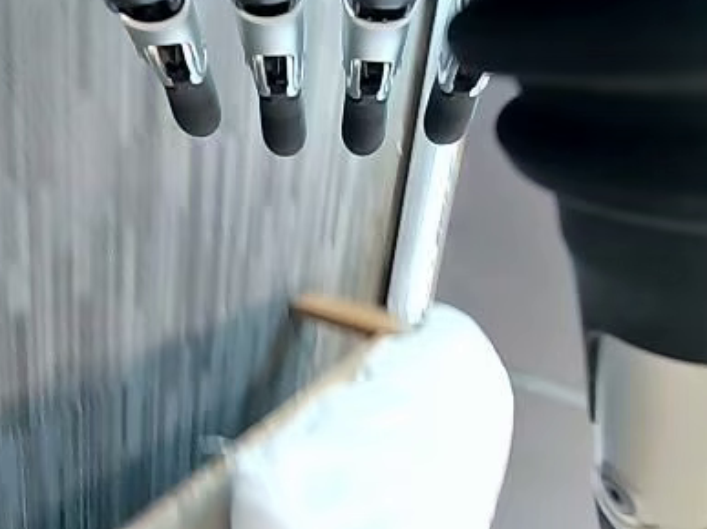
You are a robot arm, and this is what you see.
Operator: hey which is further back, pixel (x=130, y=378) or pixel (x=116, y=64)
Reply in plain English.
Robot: Depth comparison of pixel (x=130, y=378) and pixel (x=116, y=64): the farther is pixel (x=130, y=378).
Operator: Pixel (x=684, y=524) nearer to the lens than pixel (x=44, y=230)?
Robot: Yes.
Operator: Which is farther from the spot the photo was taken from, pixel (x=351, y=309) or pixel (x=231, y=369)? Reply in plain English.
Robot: In this photo, of pixel (x=351, y=309) and pixel (x=231, y=369), the more distant one is pixel (x=351, y=309).
